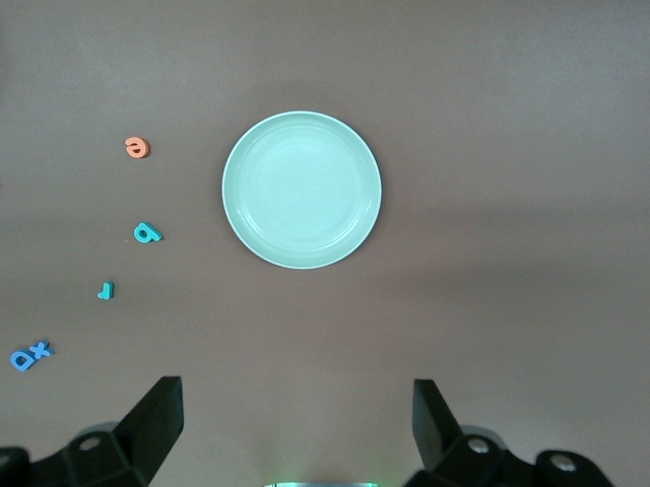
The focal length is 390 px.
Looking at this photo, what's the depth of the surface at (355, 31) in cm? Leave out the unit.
45.8
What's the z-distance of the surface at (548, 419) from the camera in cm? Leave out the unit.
61.5
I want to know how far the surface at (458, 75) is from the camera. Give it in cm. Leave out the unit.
47.2
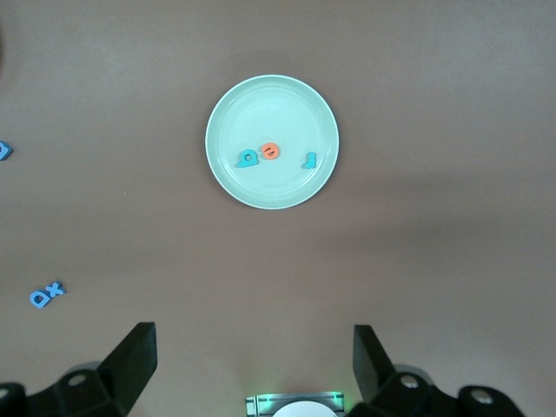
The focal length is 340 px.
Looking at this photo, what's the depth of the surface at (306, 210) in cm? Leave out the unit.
55.4
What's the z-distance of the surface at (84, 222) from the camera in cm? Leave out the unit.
55.3
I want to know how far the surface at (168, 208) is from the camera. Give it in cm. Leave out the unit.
55.0
